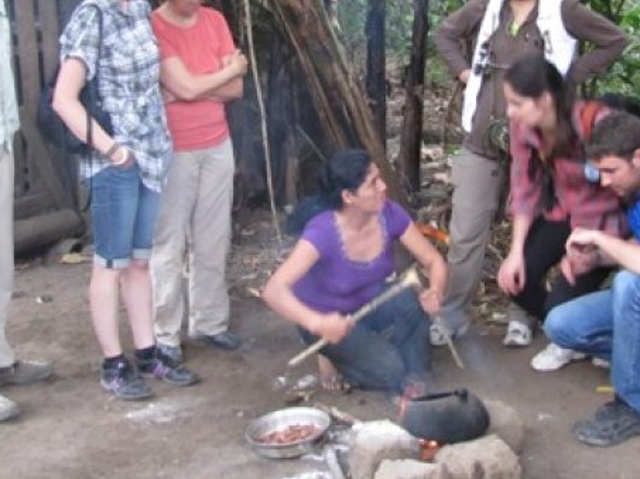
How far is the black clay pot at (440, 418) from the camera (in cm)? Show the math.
Endpoints: (401, 425), (487, 411)
Real span ≈ 28.8 cm
Apparent span = √((487 − 401)² + (425 − 411)²) = 87 px
Focal length ≈ 1020 px
Depth = focal length × real span ÷ apparent span = 1020 × 28.8 ÷ 87 = 337.7 cm
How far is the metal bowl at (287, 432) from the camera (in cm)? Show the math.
Endpoints: (246, 441), (330, 419)
Real span ≈ 32.5 cm
Apparent span = √((330 − 246)² + (441 − 419)²) = 87 px
Depth = focal length × real span ÷ apparent span = 1020 × 32.5 ÷ 87 = 381.0 cm
